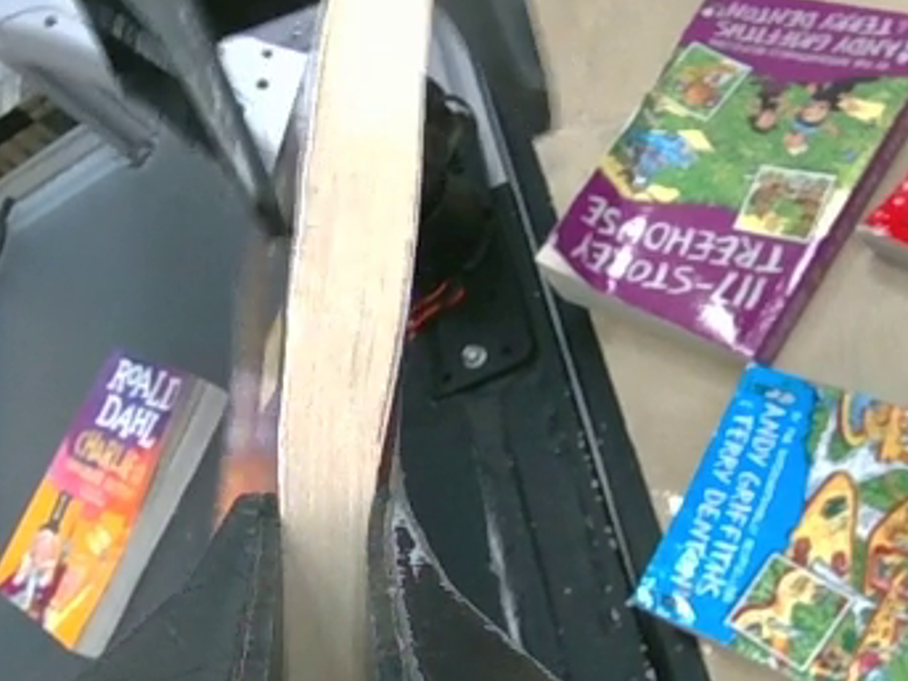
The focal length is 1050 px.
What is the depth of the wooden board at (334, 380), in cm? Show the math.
True size ≈ 1.5 cm
Opposite edges: (283, 376), (396, 385)
Apparent size = sqrt((396 - 283)^2 + (385 - 376)^2) = 113 px
Depth = focal length * true size / apparent size = 1050 * 1.5 / 113 = 13.9 cm
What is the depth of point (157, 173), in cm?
86.5
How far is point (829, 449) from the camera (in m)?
0.46
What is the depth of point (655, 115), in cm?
57.0
